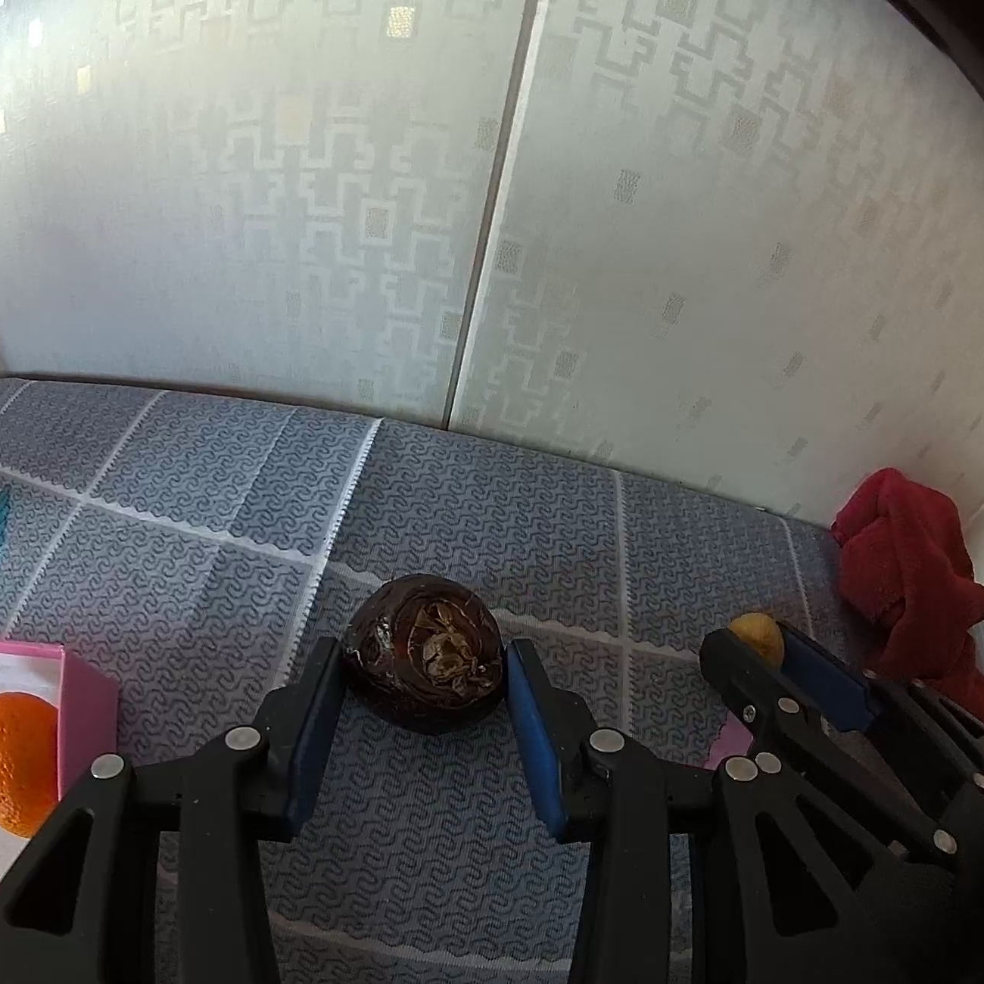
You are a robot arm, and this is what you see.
To get to the yellow fruit at <757, 634> in this view, which way must the pink box at <85, 695> slide, left or right?
Options: left | right
Answer:
right
In this photo, with respect to the dark brown wrinkled fruit at <426, 661>, does the yellow fruit at <757, 634> appear left or right?
Options: right | left
Answer:
right
Assess: is the dark brown wrinkled fruit at <426, 661> too wide for a finger spread of 3 in?
Options: No | Yes
Answer:
No
